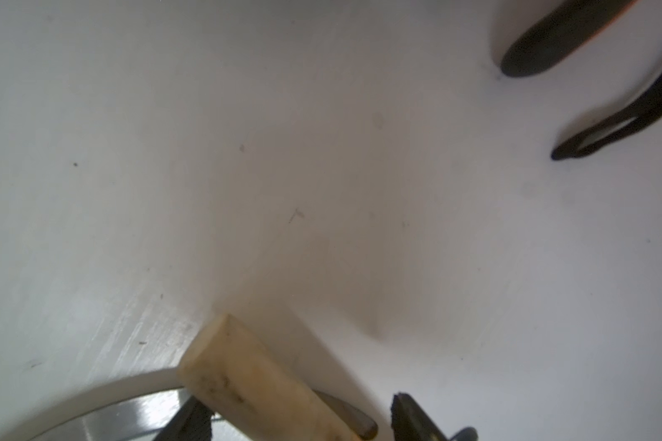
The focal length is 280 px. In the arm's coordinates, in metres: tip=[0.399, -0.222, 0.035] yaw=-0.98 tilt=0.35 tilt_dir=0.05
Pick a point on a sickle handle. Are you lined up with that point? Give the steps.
Sickle handle: at (244, 373)
Going straight down, the gripper lands at: (302, 408)
Error right in the image ≈ -0.018 m
Error up in the image ≈ 0.020 m
Image right, in the arm's axes = (cos(yaw), sin(yaw)) = (cos(-0.98), sin(-0.98)) = (0.557, -0.830)
Image up, in the arm's axes = (-sin(yaw), cos(yaw)) = (0.830, 0.557)
Move = error right * image right + error up * image up = -0.018 * (0.557, -0.830) + 0.020 * (0.830, 0.557) = (0.007, 0.026) m
Target = tip + move = (0.399, -0.222) + (0.007, 0.026) = (0.406, -0.196) m
Distance to move = sqrt(0.007^2 + 0.026^2) = 0.027 m
Lined up (within 0.02 m)? 0.027 >= 0.02, so no
